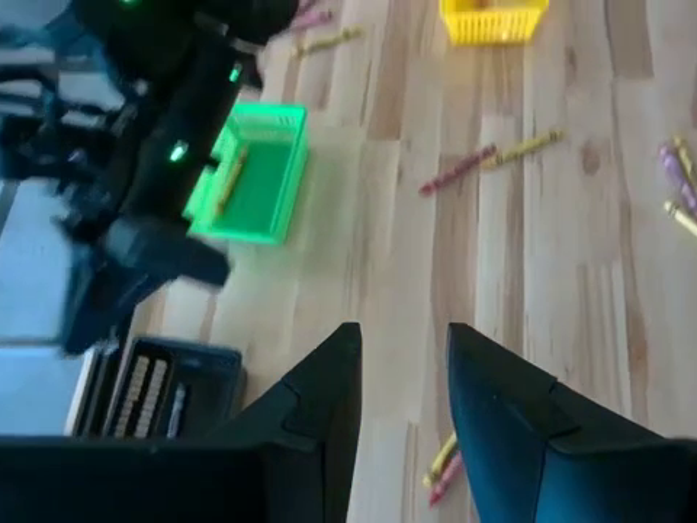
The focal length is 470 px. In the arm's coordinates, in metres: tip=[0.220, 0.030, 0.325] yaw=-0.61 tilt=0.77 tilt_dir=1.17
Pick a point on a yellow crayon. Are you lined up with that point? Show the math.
Yellow crayon: pixel (677, 212)
Spot straight below the gripper: (457, 433)
Offset right in the picture ≈ 0.219 m
Offset up in the picture ≈ 0.191 m
Picture right, in the arm's axes = (cos(yaw), sin(yaw)) = (cos(-0.61), sin(-0.61)) = (0.820, -0.573)
Picture up, in the arm's axes = (-sin(yaw), cos(yaw)) = (0.573, 0.820)
Move = offset right × picture right + offset up × picture up = 0.219 × (0.820, -0.573) + 0.191 × (0.573, 0.820) = (0.289, 0.031) m
Goal = tip + move = (0.220, 0.030) + (0.289, 0.031) = (0.509, 0.061) m
Distance to move = √(0.289² + 0.031²) = 0.291 m
Lined up (within 0.02 m)? 0.291 ≥ 0.02, so no
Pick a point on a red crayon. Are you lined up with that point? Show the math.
Red crayon: pixel (487, 153)
Spot straight below the gripper: (457, 433)
Offset right in the picture ≈ 0.053 m
Offset up in the picture ≈ 0.279 m
Picture right, in the arm's axes = (cos(yaw), sin(yaw)) = (cos(-0.61), sin(-0.61)) = (0.820, -0.573)
Picture up, in the arm's axes = (-sin(yaw), cos(yaw)) = (0.573, 0.820)
Move = offset right × picture right + offset up × picture up = 0.053 × (0.820, -0.573) + 0.279 × (0.573, 0.820) = (0.203, 0.198) m
Goal = tip + move = (0.220, 0.030) + (0.203, 0.198) = (0.423, 0.228) m
Distance to move = √(0.203² + 0.198²) = 0.284 m
Lined up (within 0.02 m)? 0.284 ≥ 0.02, so no
